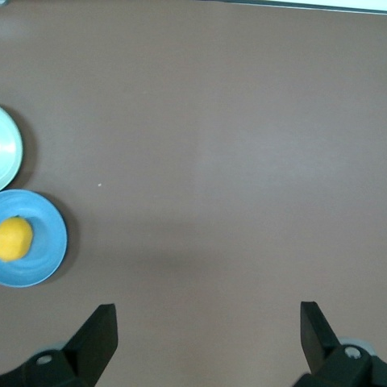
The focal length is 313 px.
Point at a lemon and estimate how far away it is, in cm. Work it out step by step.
Position in the image: (12, 239)
Opposite edges: (1, 261), (23, 218)
Apparent span = √((23 - 1)² + (261 - 218)²) = 48 px
Physical span ≈ 8.9 cm
Depth = focal length × physical span / apparent span = 313 × 8.9 / 48 = 58.0 cm
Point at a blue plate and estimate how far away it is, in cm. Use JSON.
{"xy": [46, 245], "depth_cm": 63.8}
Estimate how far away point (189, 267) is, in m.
0.649
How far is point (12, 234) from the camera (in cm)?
58.5
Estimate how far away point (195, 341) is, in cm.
65.8
